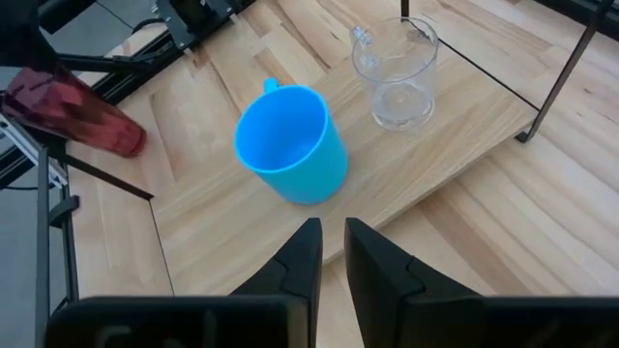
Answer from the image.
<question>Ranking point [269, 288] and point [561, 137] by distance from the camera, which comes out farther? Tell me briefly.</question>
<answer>point [561, 137]</answer>
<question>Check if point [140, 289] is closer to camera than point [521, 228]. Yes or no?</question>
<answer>No.</answer>
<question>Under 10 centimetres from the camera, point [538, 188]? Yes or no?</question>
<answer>No.</answer>
